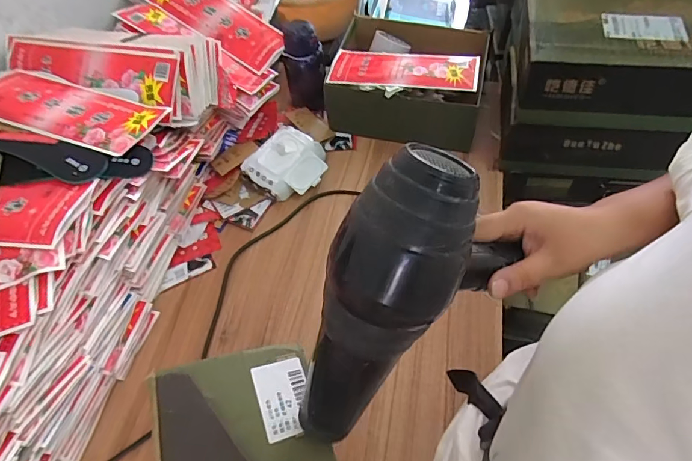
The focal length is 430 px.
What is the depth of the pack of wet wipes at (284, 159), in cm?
87.7
